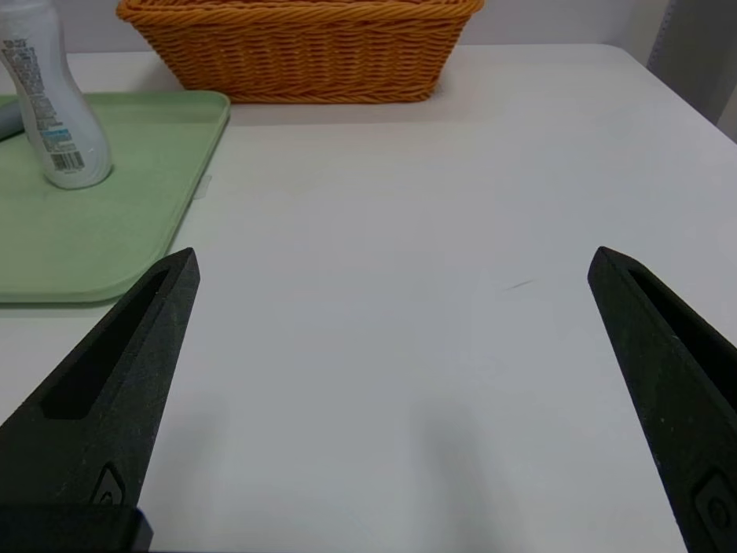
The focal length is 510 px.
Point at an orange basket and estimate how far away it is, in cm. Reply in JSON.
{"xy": [301, 51], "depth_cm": 41.5}
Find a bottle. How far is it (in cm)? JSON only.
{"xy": [49, 95], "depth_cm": 31.3}
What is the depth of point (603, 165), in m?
0.366
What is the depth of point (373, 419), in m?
0.212
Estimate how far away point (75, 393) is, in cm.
8.0
